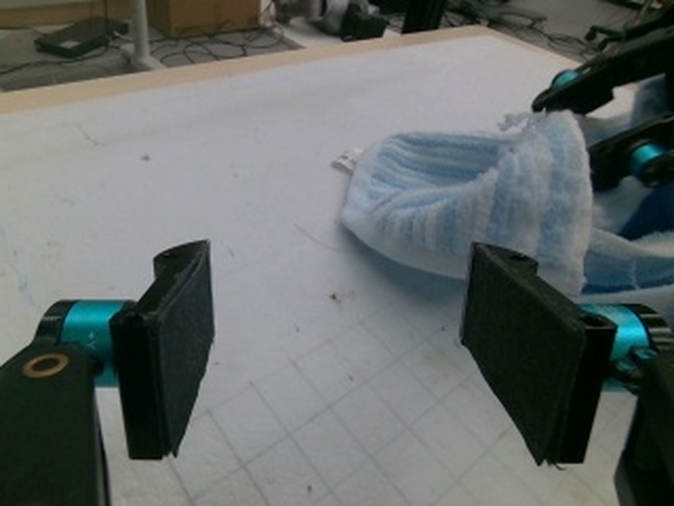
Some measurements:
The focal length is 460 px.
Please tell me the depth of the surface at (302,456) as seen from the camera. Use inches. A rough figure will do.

6 in

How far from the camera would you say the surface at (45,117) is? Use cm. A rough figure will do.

29 cm

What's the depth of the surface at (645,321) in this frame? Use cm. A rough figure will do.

8 cm

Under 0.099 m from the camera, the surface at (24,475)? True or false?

true

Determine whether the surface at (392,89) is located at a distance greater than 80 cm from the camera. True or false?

false

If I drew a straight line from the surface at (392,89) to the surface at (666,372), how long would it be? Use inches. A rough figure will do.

16 in

